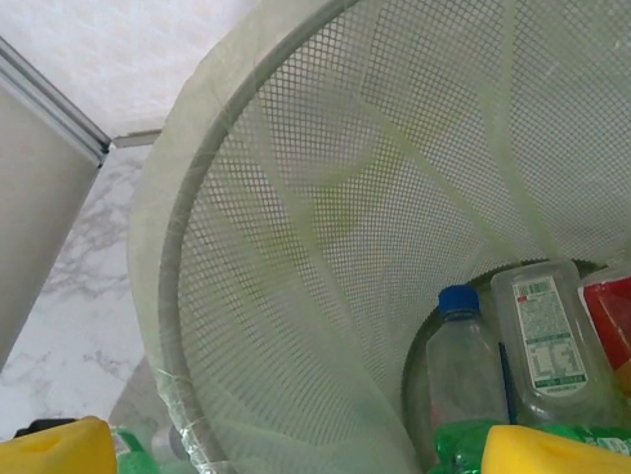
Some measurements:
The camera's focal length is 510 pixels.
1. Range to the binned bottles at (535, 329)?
roughly 33.9 cm
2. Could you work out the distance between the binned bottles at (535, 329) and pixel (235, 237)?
roughly 22.1 cm
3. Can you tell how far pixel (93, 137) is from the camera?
roughly 83.5 cm
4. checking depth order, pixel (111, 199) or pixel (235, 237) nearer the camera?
pixel (235, 237)
